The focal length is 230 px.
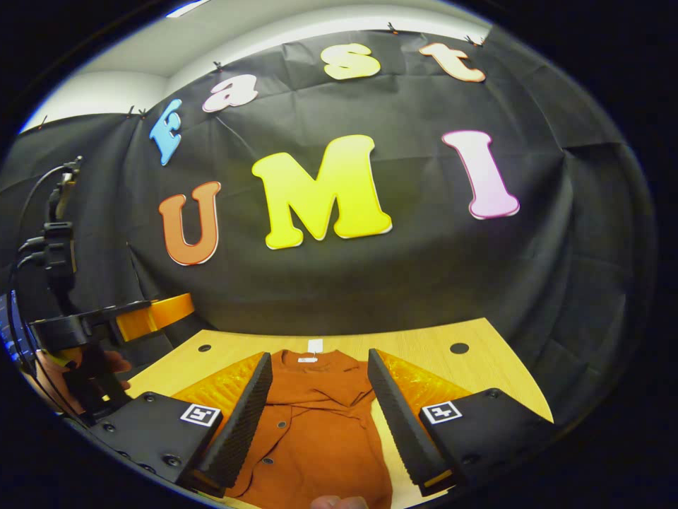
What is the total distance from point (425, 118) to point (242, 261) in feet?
2.563

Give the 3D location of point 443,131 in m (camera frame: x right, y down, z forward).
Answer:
(0.329, -0.423, 0.542)

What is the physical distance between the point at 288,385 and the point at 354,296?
34.1cm

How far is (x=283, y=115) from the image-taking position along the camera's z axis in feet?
1.967

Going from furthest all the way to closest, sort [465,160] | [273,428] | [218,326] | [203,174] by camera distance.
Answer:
[218,326] → [203,174] → [465,160] → [273,428]

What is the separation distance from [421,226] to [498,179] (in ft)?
1.052

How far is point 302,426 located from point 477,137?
971 millimetres

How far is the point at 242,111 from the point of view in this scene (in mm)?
599

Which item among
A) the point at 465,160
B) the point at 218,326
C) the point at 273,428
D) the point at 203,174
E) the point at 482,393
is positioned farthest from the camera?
the point at 218,326

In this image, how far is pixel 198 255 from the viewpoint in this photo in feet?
2.233

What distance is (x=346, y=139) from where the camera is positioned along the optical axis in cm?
58.3

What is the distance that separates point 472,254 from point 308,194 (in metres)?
0.513

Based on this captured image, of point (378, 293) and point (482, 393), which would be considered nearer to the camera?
point (482, 393)

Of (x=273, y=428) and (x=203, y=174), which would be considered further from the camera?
(x=203, y=174)

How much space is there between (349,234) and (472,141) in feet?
1.725

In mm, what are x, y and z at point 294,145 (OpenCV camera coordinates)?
(-127, -378, 606)

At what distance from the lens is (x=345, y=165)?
0.591m

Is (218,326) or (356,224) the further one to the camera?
(218,326)

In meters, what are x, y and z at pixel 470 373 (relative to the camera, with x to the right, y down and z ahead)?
(0.317, 0.309, 0.394)

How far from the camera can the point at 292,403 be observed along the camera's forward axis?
1.258ft

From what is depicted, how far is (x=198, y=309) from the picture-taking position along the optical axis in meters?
0.744

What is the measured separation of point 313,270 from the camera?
651 mm

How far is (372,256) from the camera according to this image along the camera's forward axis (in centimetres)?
61.7
